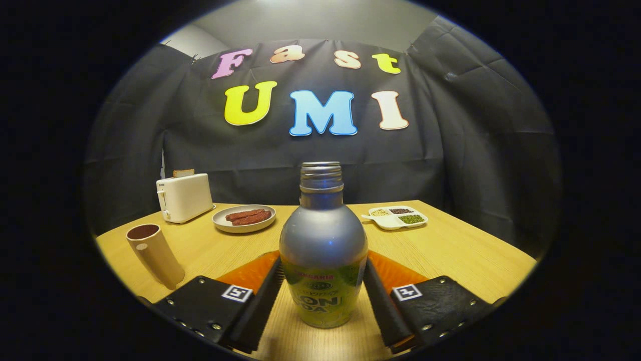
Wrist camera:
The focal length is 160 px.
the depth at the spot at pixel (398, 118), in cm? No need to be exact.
about 73 cm
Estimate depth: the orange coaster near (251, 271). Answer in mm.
about 97 mm
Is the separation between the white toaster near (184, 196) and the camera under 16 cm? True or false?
false
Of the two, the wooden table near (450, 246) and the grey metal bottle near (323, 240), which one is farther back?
the wooden table
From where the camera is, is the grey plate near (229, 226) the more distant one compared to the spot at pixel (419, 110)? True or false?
false
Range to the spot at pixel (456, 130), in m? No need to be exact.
about 0.57 m
